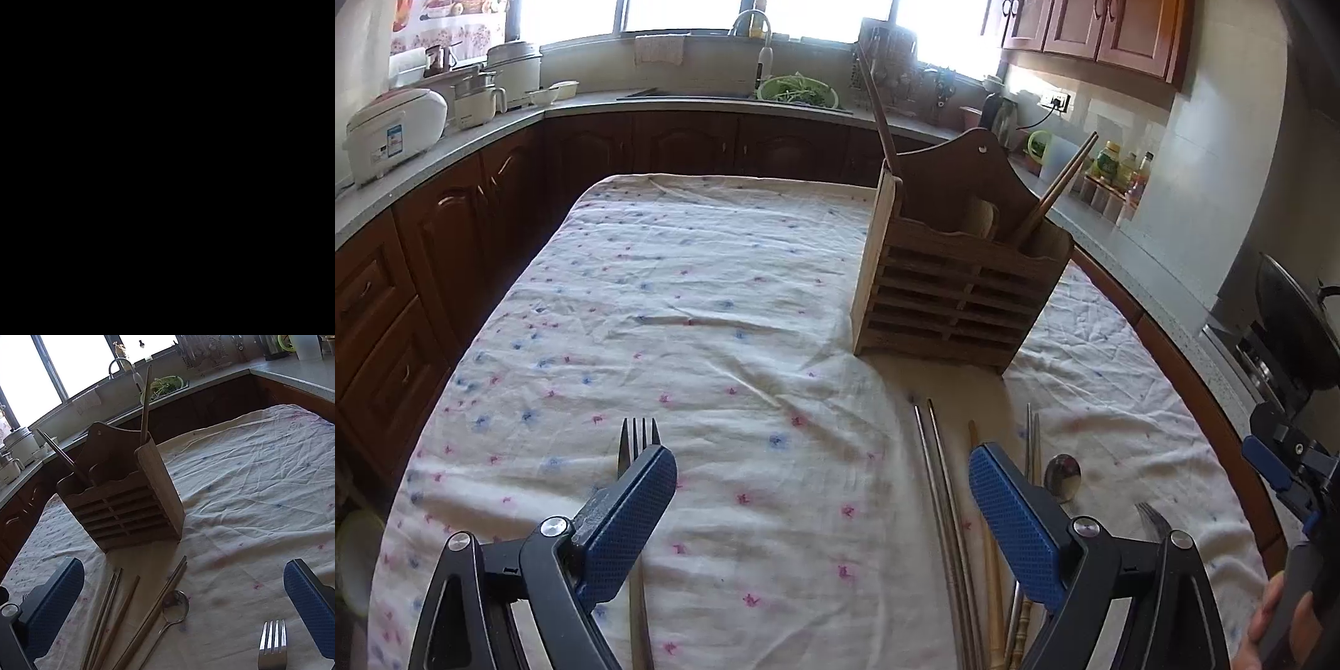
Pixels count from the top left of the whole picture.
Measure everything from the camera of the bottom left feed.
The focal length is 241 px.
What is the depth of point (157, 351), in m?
1.71
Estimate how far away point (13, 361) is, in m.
1.70
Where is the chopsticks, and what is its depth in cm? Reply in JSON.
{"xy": [114, 631], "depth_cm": 23.5}
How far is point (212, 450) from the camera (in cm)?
53.3
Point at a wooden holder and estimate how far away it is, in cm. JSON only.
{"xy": [122, 500], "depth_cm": 31.1}
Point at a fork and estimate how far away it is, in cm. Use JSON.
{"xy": [272, 648], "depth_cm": 15.7}
